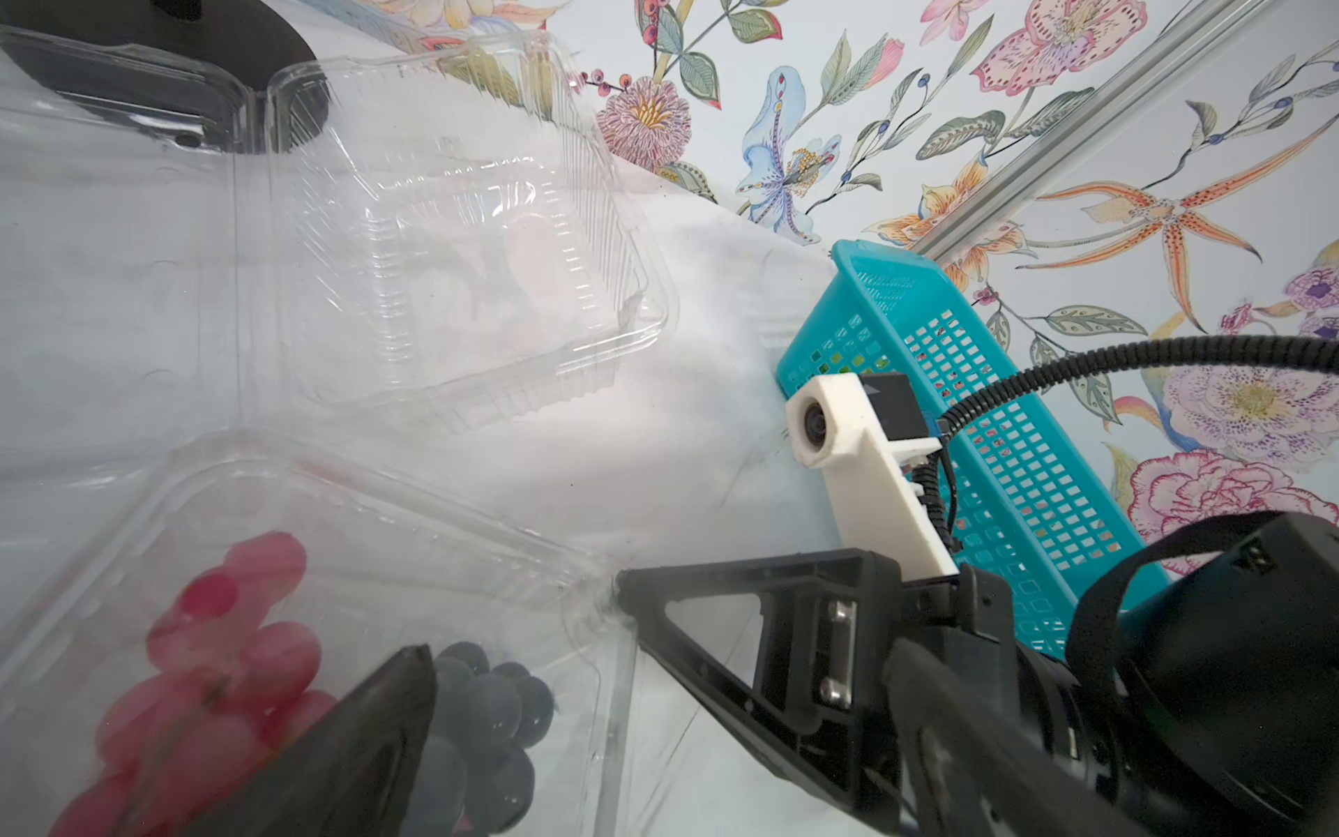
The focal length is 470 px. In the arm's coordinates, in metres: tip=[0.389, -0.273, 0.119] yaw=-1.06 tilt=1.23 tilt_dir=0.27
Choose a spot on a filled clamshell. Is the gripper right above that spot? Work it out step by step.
Filled clamshell: at (349, 522)
Spot straight below the gripper: (490, 733)
Error right in the picture ≈ -0.065 m
Error up in the picture ≈ 0.056 m
Picture right, in the arm's axes = (cos(yaw), sin(yaw)) = (cos(-1.06), sin(-1.06)) = (0.489, -0.872)
Picture up, in the arm's axes = (-sin(yaw), cos(yaw)) = (0.872, 0.489)
Move = error right × picture right + error up × picture up = -0.065 × (0.489, -0.872) + 0.056 × (0.872, 0.489) = (0.017, 0.084) m
New position = tip + move = (0.389, -0.273) + (0.017, 0.084) = (0.406, -0.189) m
Length of the move = √(0.017² + 0.084²) = 0.086 m
Lined up (within 0.02 m)? 0.086 ≥ 0.02, so no
